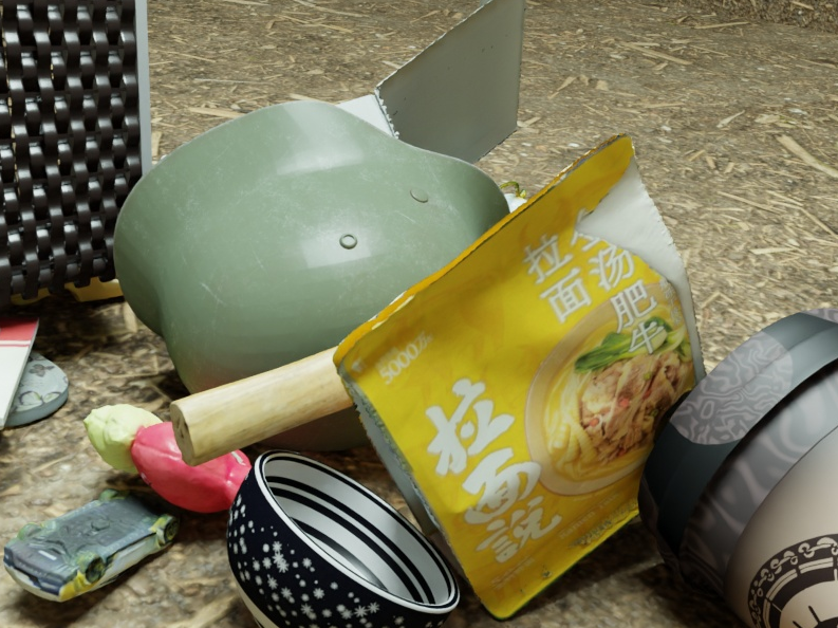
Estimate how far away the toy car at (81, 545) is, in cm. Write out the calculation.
Edges: (17, 584), (173, 515)
Actual size ≈ 9.2 cm
Size in pixels = √((173 - 17)² + (584 - 515)²) = 171 px
Focal length ≈ 970 px
Depth = focal length · actual size / size in pixels = 970 · 9.2 / 171 = 52.2 cm
